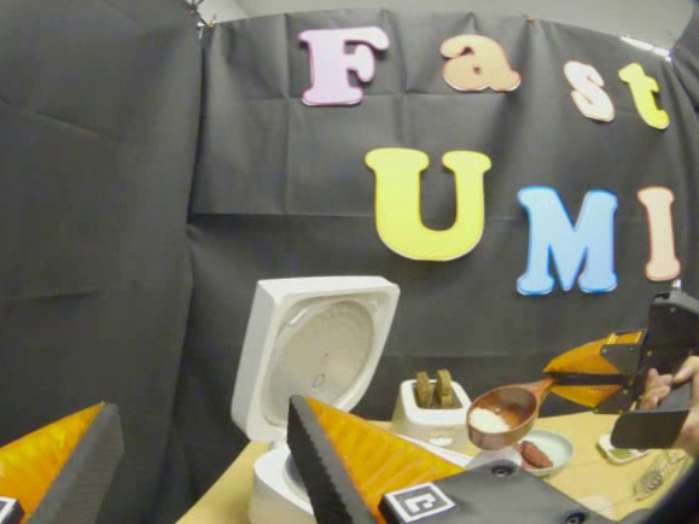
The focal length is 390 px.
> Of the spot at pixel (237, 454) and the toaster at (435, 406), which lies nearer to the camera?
the toaster at (435, 406)
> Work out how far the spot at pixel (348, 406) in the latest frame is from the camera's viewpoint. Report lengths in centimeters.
60.3 cm
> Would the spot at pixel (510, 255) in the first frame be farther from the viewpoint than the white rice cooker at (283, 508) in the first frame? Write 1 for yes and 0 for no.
1
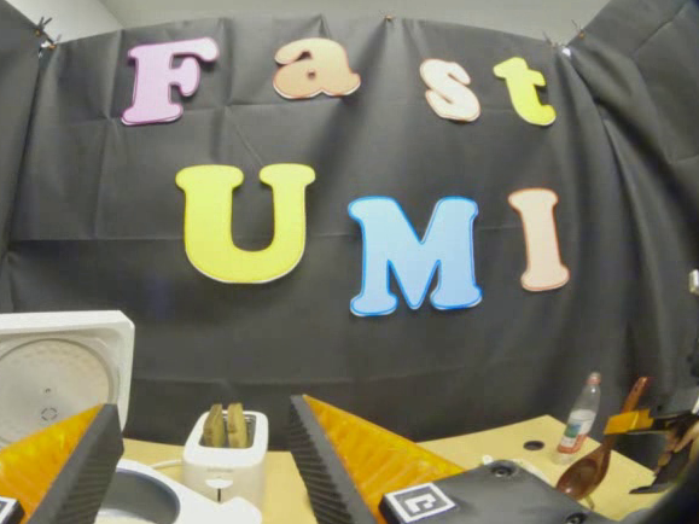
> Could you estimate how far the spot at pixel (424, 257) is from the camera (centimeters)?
102.6 cm
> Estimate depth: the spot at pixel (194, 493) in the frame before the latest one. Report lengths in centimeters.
114.4 cm
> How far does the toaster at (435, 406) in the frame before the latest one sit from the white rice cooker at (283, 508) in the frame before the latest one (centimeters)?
38.5 cm
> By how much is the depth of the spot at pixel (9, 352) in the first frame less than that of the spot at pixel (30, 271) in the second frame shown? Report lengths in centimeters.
33.3 cm
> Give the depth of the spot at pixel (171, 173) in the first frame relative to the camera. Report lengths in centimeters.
100.6 cm
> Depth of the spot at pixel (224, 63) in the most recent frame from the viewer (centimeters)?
99.0 cm
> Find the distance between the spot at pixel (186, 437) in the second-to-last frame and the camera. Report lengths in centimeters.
108.7 cm
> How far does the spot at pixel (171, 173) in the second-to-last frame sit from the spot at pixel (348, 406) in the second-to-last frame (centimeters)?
86.7 cm
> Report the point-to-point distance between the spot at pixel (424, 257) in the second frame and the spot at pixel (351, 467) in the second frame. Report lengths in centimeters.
94.5 cm
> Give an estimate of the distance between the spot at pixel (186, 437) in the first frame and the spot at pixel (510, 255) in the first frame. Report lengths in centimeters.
118.3 cm
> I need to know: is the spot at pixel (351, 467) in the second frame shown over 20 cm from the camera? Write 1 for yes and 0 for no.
0
